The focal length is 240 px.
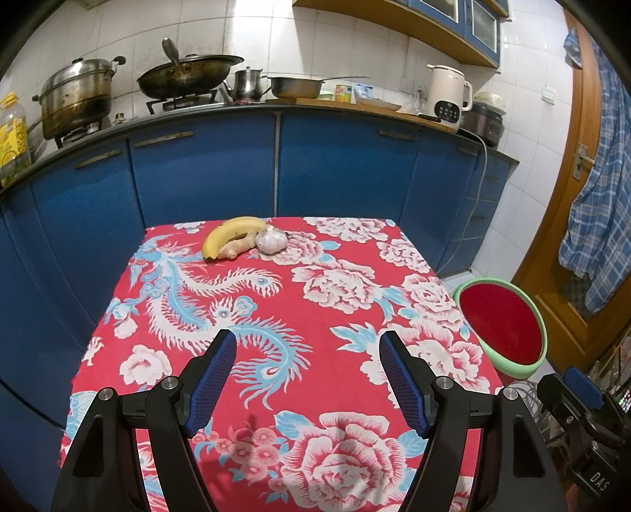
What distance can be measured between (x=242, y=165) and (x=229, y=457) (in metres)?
0.598

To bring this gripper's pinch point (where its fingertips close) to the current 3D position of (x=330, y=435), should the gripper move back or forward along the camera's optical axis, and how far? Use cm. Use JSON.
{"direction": "forward", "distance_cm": 6.5}

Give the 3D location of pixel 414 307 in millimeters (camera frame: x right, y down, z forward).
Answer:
(158, 57, 343)

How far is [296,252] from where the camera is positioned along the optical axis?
42.9 centimetres

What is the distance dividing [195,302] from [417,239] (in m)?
0.913

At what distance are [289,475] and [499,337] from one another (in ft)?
1.854

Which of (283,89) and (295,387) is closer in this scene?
(295,387)

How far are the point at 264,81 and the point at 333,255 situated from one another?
814 millimetres

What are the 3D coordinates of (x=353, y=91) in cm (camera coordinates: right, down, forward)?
(20.5, -83.3, 90.6)

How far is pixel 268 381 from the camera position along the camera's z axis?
9.44 inches

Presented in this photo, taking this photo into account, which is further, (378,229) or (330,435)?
(378,229)

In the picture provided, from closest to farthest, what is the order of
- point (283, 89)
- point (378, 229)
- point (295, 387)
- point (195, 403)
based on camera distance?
point (195, 403)
point (295, 387)
point (378, 229)
point (283, 89)

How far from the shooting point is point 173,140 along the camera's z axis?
0.453m

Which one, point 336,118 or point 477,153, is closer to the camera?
point 336,118

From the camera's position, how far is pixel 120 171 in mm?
432

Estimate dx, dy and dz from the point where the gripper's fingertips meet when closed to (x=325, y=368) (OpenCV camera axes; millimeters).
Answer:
(18, 76, 128)

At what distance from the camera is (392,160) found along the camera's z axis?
0.686 meters

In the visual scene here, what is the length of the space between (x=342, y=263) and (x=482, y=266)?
1323mm

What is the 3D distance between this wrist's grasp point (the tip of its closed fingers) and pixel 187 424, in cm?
8.3

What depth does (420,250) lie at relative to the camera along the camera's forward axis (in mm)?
1022

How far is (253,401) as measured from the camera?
219 mm

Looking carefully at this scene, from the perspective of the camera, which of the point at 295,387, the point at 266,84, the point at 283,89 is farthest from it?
the point at 266,84

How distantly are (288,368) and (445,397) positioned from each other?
0.213 metres

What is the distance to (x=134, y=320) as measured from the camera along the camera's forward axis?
276 millimetres

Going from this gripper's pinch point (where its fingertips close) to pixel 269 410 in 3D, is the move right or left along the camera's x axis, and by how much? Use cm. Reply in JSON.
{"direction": "left", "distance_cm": 4.0}

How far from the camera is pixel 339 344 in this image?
286 millimetres

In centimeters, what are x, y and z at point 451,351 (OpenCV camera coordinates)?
(19.4, 11.1, 27.9)
